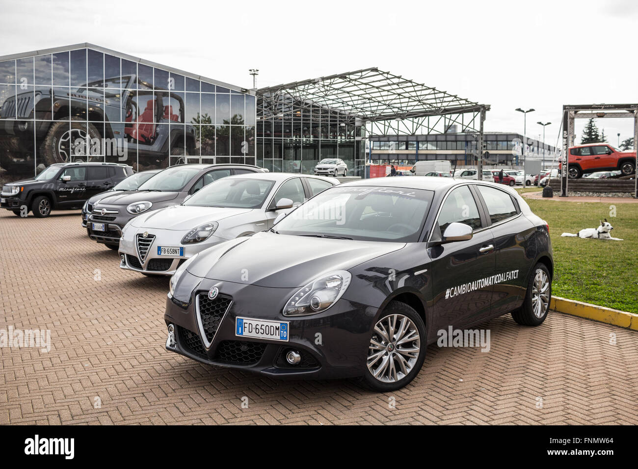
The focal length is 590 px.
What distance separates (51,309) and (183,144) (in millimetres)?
31278

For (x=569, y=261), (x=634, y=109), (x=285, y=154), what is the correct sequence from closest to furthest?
(x=569, y=261) < (x=634, y=109) < (x=285, y=154)

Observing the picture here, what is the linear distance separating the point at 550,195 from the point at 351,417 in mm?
31023

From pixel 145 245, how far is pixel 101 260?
11.2 ft

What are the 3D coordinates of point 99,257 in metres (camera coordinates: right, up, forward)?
(-4.33, -0.46, 11.62)

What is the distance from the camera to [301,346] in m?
4.14

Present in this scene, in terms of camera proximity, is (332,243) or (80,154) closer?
(332,243)

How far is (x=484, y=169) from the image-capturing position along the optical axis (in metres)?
76.1

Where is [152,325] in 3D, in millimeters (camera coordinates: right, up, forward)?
(-1858, -1010, 6574)

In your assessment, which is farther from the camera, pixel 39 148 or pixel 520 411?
pixel 39 148

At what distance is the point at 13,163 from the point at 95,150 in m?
4.50

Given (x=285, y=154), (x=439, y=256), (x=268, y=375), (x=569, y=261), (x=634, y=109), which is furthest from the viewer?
(x=285, y=154)

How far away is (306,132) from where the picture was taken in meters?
51.4

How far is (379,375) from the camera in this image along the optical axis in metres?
4.53

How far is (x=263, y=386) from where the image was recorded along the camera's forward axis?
15.5 feet

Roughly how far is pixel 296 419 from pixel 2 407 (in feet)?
6.97

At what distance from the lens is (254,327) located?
423 cm

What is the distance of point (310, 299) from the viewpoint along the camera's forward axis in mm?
4223

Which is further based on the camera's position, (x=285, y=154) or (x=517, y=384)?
(x=285, y=154)

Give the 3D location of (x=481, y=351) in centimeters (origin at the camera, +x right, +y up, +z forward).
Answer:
(158, -114, 575)

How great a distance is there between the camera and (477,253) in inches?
218

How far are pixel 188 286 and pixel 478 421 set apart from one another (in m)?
2.44
